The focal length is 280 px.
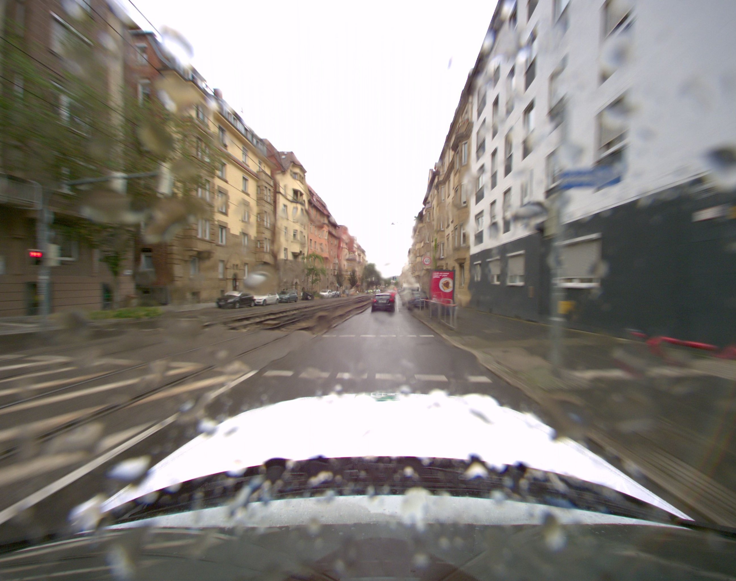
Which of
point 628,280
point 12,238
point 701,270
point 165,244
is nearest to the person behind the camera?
point 701,270

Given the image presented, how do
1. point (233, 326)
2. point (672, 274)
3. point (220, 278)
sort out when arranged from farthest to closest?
point (220, 278), point (233, 326), point (672, 274)

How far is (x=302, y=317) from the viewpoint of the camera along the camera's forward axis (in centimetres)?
1659

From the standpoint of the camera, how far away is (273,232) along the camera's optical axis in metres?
41.0

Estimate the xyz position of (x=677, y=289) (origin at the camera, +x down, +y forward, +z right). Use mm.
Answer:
(12, 5467, 6044)

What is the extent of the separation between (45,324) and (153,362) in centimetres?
975

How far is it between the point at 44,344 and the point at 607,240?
1559 centimetres

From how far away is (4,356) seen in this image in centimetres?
595

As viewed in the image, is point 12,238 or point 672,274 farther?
point 12,238

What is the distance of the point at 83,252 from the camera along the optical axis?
50.3 ft

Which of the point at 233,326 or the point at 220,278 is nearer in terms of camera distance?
the point at 233,326

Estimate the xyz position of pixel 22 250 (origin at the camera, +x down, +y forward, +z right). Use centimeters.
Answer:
(-176, 1281, -1634)

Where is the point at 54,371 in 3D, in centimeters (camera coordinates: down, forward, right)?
(145, 492, -569)

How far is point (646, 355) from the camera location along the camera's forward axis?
5.11m

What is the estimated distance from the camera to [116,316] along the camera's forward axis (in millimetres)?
12725

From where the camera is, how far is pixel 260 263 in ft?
113

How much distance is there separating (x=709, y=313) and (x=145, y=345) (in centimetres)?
1230

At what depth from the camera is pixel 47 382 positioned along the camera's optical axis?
4362 mm

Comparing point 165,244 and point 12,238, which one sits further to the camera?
point 165,244

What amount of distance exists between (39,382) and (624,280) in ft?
38.7

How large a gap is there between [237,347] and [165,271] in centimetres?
1951

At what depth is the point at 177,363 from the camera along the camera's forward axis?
5471 mm

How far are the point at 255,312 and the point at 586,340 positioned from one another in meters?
16.5
